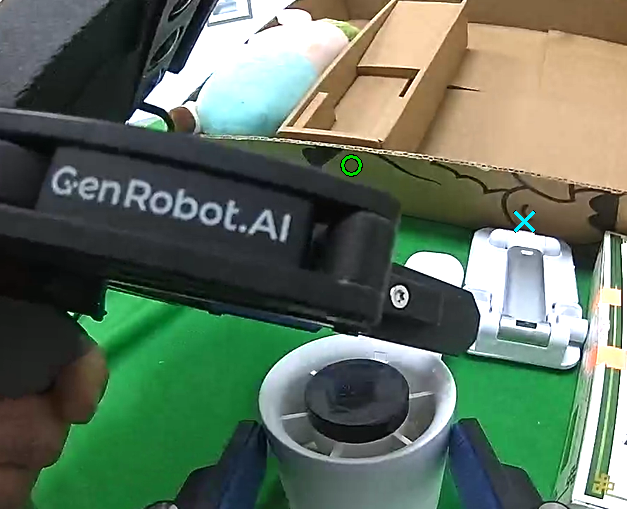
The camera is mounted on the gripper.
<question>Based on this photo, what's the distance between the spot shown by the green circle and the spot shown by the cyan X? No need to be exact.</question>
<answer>roughly 94mm</answer>
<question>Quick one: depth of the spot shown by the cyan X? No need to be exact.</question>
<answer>roughly 206mm</answer>
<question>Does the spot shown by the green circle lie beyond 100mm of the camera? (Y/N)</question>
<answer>Y</answer>
